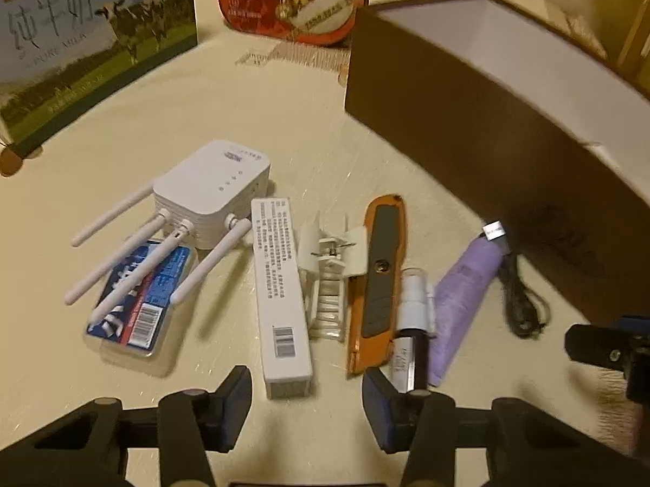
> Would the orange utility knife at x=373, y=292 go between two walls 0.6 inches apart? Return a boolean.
false
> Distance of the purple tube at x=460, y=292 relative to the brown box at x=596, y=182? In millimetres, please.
124 millimetres
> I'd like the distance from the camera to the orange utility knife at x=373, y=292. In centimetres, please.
26.4 centimetres
